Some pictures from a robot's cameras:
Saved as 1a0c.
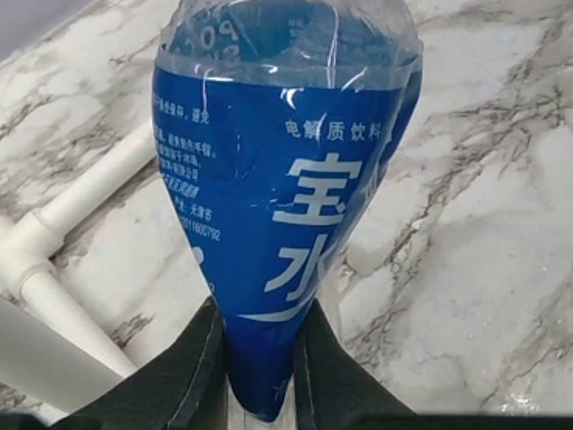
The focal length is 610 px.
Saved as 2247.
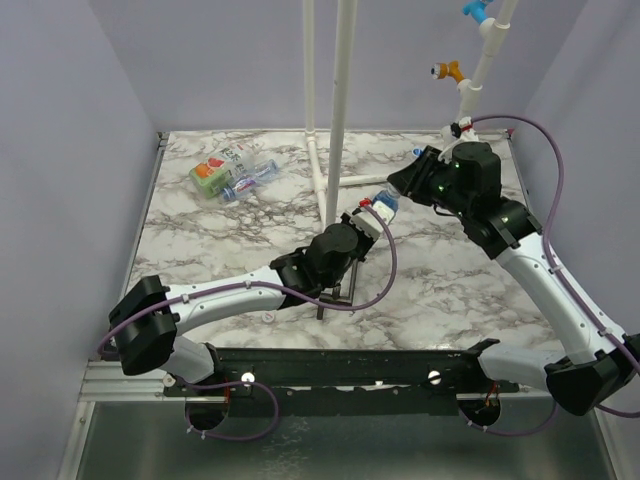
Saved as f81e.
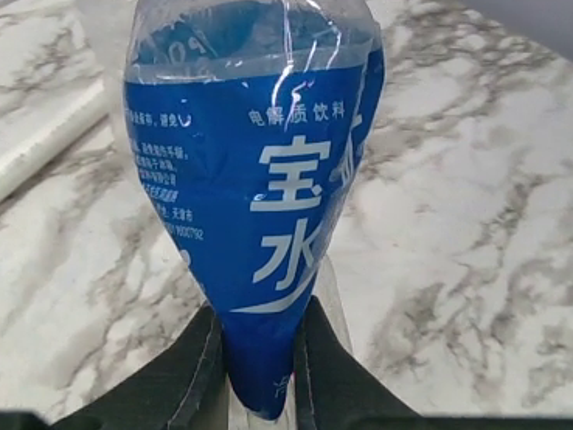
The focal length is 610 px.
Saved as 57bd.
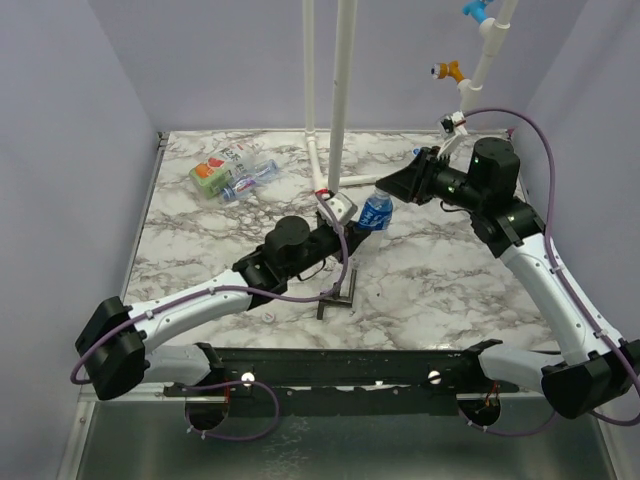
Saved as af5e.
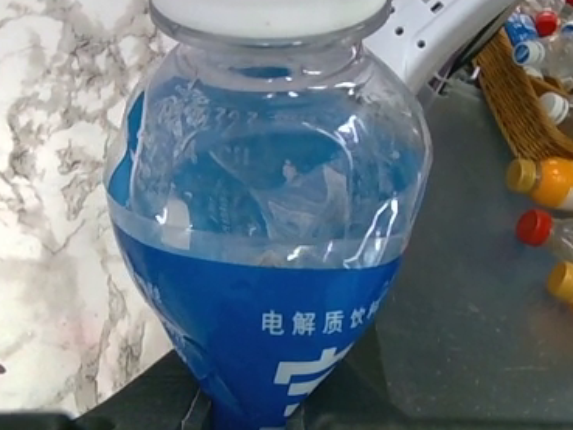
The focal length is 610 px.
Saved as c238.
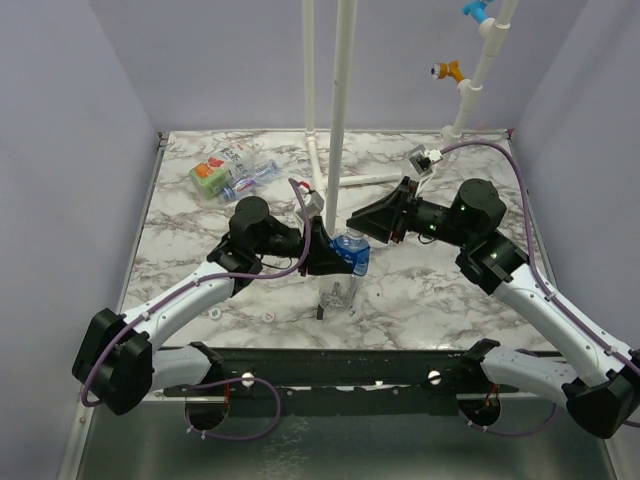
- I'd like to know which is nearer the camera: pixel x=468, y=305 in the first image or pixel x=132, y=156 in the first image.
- Pixel x=468, y=305 in the first image
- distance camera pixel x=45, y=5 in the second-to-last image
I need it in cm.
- 55.7 cm
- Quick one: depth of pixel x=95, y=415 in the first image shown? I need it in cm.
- 7.7 cm
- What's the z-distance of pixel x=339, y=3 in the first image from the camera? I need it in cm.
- 10.4 cm
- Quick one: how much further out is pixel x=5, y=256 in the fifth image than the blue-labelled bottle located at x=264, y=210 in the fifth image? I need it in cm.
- 32.1 cm
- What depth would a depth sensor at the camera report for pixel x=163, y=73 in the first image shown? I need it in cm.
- 10.9 cm
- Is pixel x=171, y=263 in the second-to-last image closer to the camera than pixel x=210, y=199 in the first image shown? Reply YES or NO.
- YES
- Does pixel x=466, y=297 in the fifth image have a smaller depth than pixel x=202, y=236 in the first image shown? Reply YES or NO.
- NO
